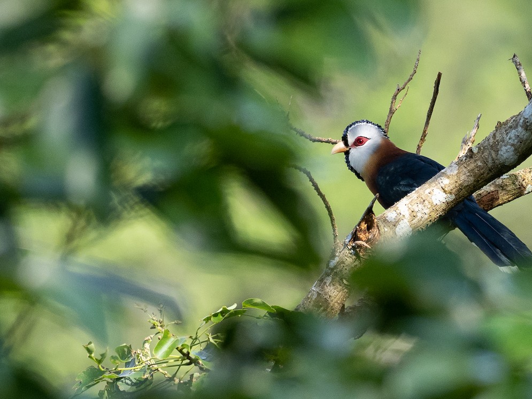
how big is the small branch in background at (396, 93) lengthwise
In m, please. Leave out the unit. -> 0.14
Could you estimate how far the small branch in background at (396, 93) is from the camera, in m? Leave out the unit. -> 1.54
camera to the bird at (411, 175) distance pls
In m, please. Leave out the unit. -> 1.71
